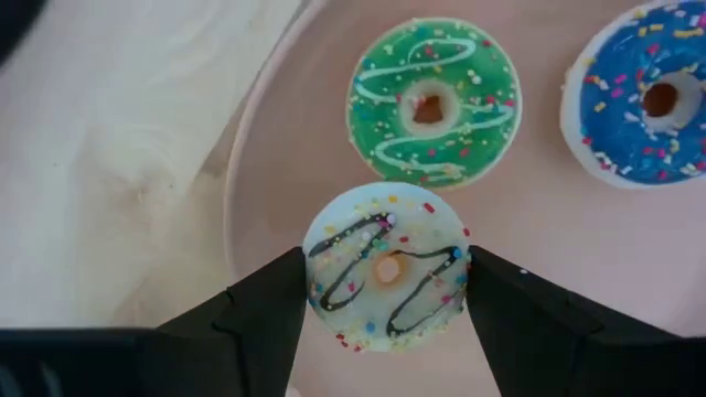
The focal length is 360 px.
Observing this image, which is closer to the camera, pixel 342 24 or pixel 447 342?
pixel 342 24

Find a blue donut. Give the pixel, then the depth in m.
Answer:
[652, 105], 0.093 m

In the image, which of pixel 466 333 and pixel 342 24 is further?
pixel 466 333

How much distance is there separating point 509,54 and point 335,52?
50 mm

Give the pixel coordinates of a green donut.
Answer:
(434, 99)

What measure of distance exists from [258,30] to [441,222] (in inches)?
3.28

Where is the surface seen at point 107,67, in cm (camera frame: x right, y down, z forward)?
(-8.6, -4.7, 12.3)

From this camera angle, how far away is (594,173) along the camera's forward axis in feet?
0.337

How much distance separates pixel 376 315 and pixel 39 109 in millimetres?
143

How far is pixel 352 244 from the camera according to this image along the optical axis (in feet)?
0.310

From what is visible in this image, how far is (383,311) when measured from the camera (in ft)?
0.321

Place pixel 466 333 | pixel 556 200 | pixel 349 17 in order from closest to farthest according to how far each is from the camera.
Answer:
pixel 349 17 → pixel 556 200 → pixel 466 333

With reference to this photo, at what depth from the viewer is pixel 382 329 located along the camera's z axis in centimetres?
9.8

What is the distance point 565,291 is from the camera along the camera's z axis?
2.94 inches

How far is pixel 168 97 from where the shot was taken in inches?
4.91

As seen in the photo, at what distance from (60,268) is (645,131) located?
220 mm

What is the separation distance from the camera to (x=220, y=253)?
0.475 feet

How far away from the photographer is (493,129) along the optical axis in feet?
0.312

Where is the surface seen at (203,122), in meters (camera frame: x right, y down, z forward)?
(-0.054, -0.028, 0.127)

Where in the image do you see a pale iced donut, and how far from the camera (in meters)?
(385, 280), 0.097 meters
